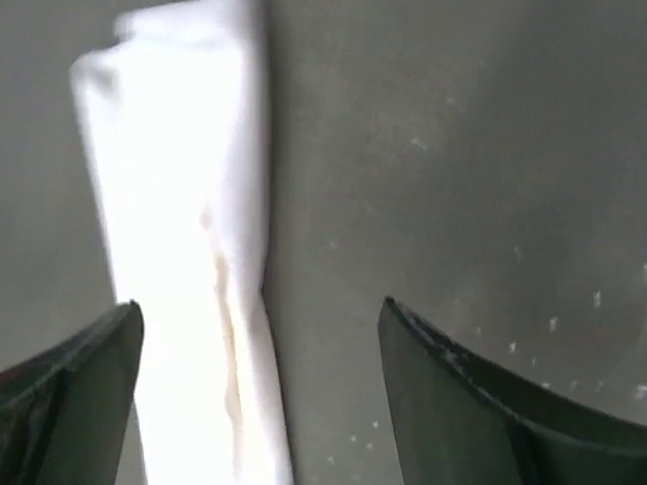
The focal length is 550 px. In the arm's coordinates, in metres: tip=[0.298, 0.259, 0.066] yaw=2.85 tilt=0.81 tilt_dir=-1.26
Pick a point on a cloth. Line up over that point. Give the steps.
Cloth: pixel (172, 106)
Going straight down, the gripper lands at: (350, 261)
Error right in the picture ≈ -0.077 m
Error up in the picture ≈ 0.054 m
Picture right, in the arm's axes = (cos(yaw), sin(yaw)) = (cos(2.85), sin(2.85)) = (-0.958, 0.287)
Picture up, in the arm's axes = (-sin(yaw), cos(yaw)) = (-0.287, -0.958)
Move = error right · picture right + error up · picture up = -0.077 · (-0.958, 0.287) + 0.054 · (-0.287, -0.958) = (0.058, -0.074) m
Target = tip + move = (0.298, 0.259) + (0.058, -0.074) = (0.356, 0.185) m
Length of the move = √(0.058² + (-0.074)²) = 0.094 m
Lined up before the move (within 0.02 m)? 0.094 ≥ 0.02, so no
